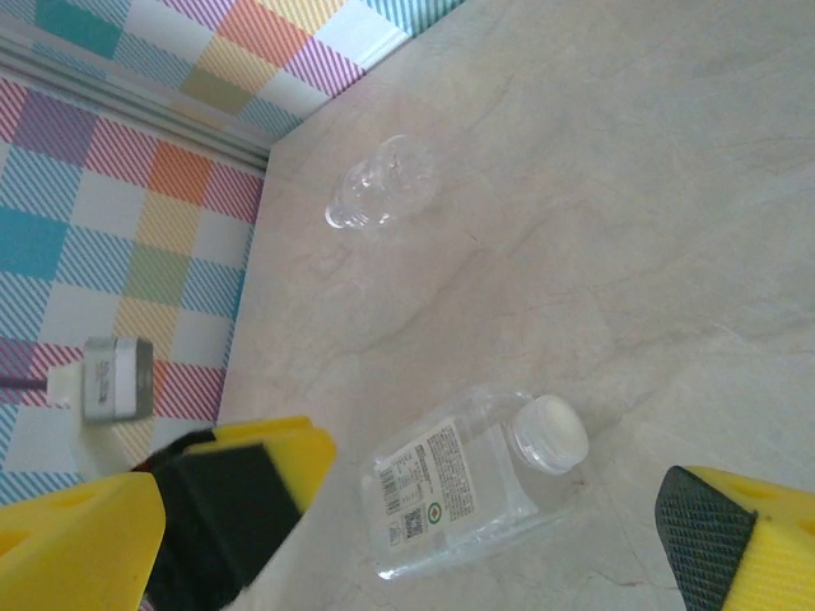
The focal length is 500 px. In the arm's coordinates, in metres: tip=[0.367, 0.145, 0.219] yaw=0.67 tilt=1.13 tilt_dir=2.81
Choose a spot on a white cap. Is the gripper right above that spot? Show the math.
White cap: at (550, 433)
Going straight down, the gripper lands at: (769, 505)
Offset right in the picture ~ -0.082 m
Offset up in the picture ~ 0.038 m
Picture right, in the arm's axes = (cos(yaw), sin(yaw)) = (cos(0.67), sin(0.67)) = (0.784, 0.621)
Picture up, in the arm's axes = (-sin(yaw), cos(yaw)) = (-0.621, 0.784)
Move = offset right * picture right + offset up * picture up = -0.082 * (0.784, 0.621) + 0.038 * (-0.621, 0.784) = (-0.088, -0.021) m
Goal = tip + move = (0.367, 0.145) + (-0.088, -0.021) = (0.279, 0.124) m
Length of the move = sqrt((-0.088)**2 + (-0.021)**2) = 0.090 m
Lined up (within 0.02 m)? 0.090 >= 0.02, so no
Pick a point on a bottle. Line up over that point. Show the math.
Bottle: at (481, 471)
Going straight down, the gripper lands at: (769, 505)
Offset right in the picture ~ -0.123 m
Offset up in the picture ~ 0.021 m
Picture right, in the arm's axes = (cos(yaw), sin(yaw)) = (cos(0.67), sin(0.67)) = (0.784, 0.621)
Picture up, in the arm's axes = (-sin(yaw), cos(yaw)) = (-0.621, 0.784)
Move = offset right * picture right + offset up * picture up = -0.123 * (0.784, 0.621) + 0.021 * (-0.621, 0.784) = (-0.109, -0.060) m
Goal = tip + move = (0.367, 0.145) + (-0.109, -0.060) = (0.258, 0.085) m
Length of the move = sqrt((-0.109)**2 + (-0.060)**2) = 0.124 m
Lined up before the move (within 0.02 m)? 0.124 >= 0.02, so no
